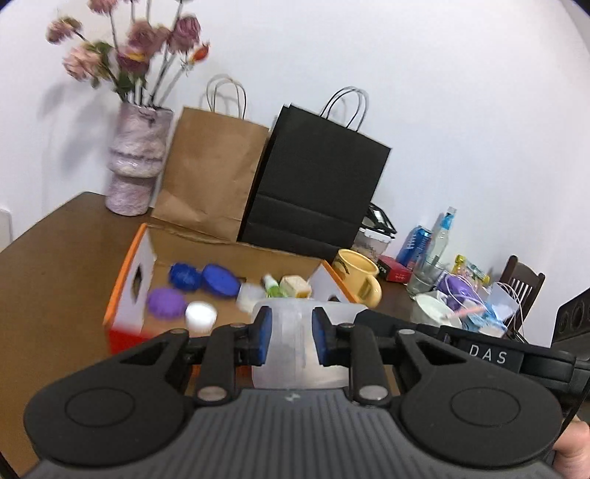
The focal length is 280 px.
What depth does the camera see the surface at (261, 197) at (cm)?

~56.7 centimetres

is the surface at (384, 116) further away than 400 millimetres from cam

yep

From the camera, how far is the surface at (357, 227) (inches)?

~24.9 inches

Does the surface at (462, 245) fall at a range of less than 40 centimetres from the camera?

nope

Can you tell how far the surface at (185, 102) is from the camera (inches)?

~21.3 inches

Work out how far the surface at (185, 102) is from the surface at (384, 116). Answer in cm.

~49.8 centimetres

